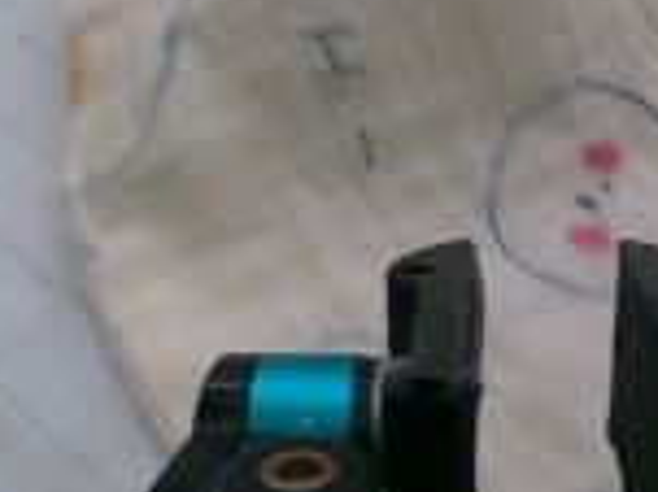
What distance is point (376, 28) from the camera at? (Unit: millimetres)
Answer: ~194 millimetres
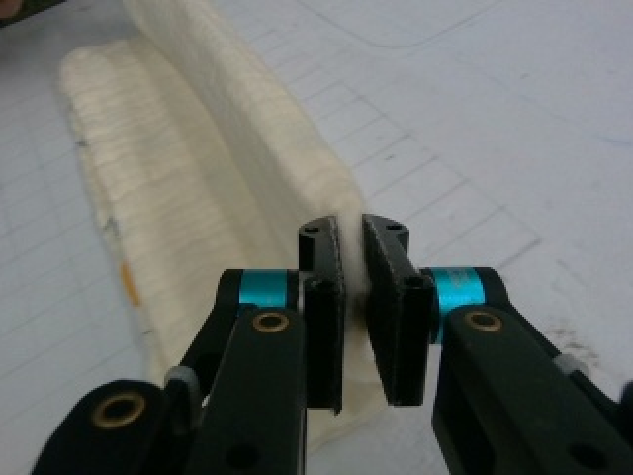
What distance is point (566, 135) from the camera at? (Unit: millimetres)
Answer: ~197 millimetres
